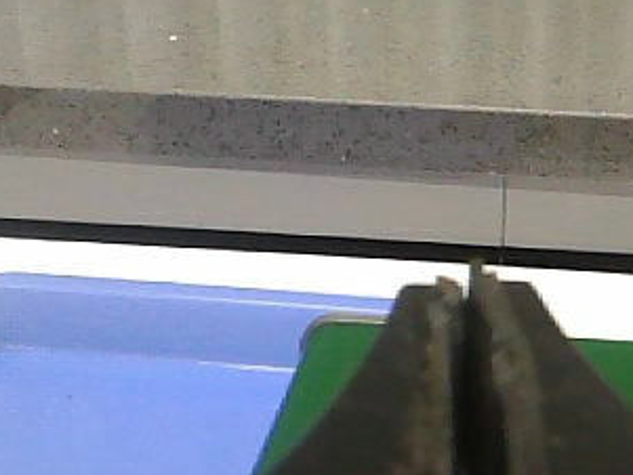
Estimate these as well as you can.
### If you measured from the camera, how much farther would the spot at pixel (602, 122) be than the spot at pixel (421, 297)?
(A) 43.0 centimetres
(B) 133.4 centimetres
(C) 75.7 centimetres
(D) 24.4 centimetres
A

### How far does the spot at pixel (247, 154) lie from the point of view of this shot?
(A) 30.4 centimetres
(B) 15.3 centimetres
(C) 60.3 centimetres
C

### What's the distance from my viewpoint to the spot at pixel (137, 200)?
(A) 296.6 centimetres
(B) 63.5 centimetres
(C) 641.0 centimetres
(D) 137.3 centimetres
B

### Depth check: which is nearer the camera, the spot at pixel (507, 284) or the spot at pixel (570, 106)?
(A) the spot at pixel (570, 106)
(B) the spot at pixel (507, 284)
B

### Checking: how far is the spot at pixel (240, 312) from my camera right now?
(A) 28.9 centimetres
(B) 152.4 centimetres
(C) 87.5 centimetres
(D) 50.3 centimetres
D

### Between the spot at pixel (602, 122) and the spot at pixel (240, 312), what's the distance?
(A) 61.4 centimetres
(B) 21.6 centimetres
(C) 103.4 centimetres
(D) 36.4 centimetres
B

